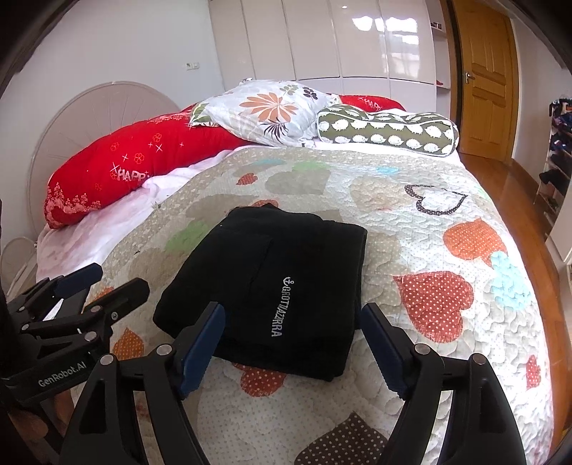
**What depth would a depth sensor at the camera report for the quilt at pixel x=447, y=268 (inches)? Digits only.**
8.2

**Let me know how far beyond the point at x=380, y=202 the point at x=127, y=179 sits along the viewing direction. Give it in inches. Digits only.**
9.9

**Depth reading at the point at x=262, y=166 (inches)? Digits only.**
19.5

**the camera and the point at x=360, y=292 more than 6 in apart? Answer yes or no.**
yes

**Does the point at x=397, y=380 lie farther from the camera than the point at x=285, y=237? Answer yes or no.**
no

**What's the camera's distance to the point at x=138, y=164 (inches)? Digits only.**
22.6

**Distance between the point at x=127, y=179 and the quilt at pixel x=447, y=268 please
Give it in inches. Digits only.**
34.3

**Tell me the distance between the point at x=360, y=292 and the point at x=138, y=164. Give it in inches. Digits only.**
29.8

